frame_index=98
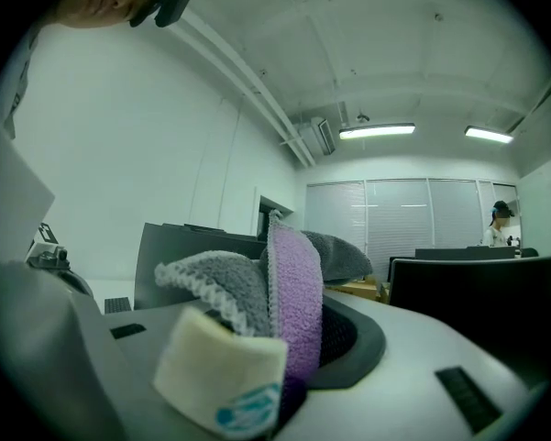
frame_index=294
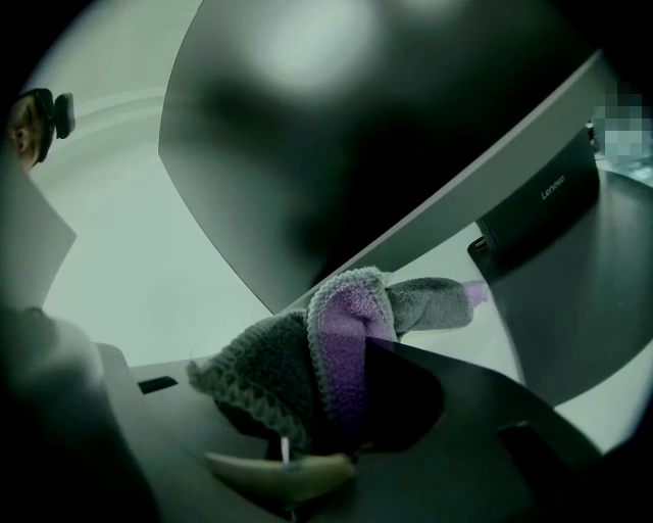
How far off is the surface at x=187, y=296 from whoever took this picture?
0.59m
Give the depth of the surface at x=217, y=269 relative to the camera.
0.75m
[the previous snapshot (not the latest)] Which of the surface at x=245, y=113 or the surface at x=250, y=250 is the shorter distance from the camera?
the surface at x=250, y=250
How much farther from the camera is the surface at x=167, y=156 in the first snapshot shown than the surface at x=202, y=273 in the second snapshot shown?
0.27m
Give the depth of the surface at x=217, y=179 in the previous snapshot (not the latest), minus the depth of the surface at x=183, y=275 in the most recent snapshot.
0.80m
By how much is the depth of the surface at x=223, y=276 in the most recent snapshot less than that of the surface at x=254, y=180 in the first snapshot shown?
1.19m
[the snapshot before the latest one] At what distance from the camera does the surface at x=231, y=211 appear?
1.60m
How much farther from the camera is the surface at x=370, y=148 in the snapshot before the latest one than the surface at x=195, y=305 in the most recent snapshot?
1.73m
